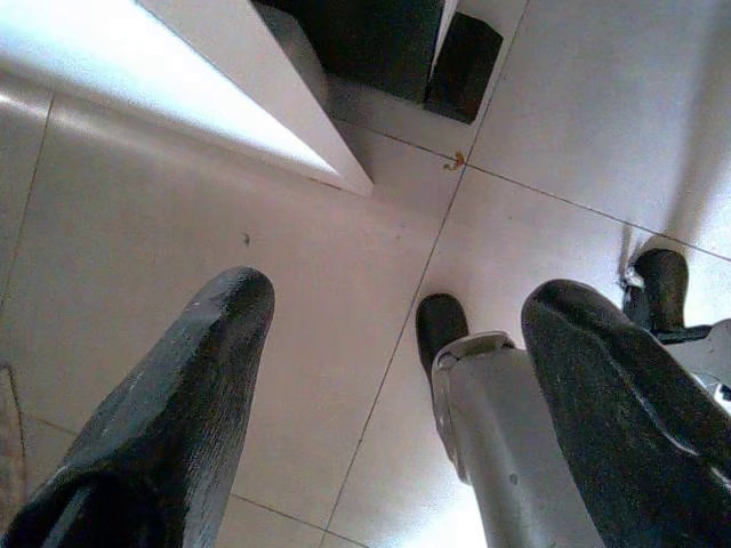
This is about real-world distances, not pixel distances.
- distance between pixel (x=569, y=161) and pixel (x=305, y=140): 46 cm
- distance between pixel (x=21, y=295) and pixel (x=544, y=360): 83 cm
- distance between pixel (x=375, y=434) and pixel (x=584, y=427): 62 cm
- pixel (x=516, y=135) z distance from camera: 60 cm
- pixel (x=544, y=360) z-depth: 10 cm
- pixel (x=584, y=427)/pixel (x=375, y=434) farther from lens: pixel (x=375, y=434)
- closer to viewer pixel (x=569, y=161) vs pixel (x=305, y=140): pixel (x=305, y=140)
